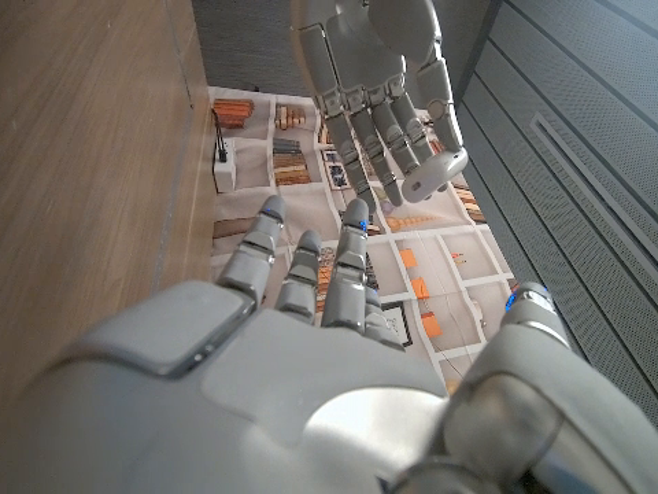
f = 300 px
The spot at (420,39) nearer to the lens than the spot at (177,89)? (yes/no)
Yes.

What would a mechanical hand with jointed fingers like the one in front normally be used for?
It is normally used for grasping and handling objects.

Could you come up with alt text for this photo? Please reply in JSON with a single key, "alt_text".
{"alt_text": "Two grey robotic hands above a surface printed with a shelf pattern, beside a wood-grain panel"}

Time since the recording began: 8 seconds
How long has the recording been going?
The recording has been going for 8 seconds.

So is the point at (431,173) further from the camera than 40 cm, would you say? (yes/no)
No.

What's the distance to the spot at (466,33) from the camera position (centimetres)? Just the number.
192.4

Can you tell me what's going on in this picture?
Two grey robotic hands with jointed fingers are held over a surface printed with a picture of shelves, with a wood-grain panel on the left and grey panelling on the right.

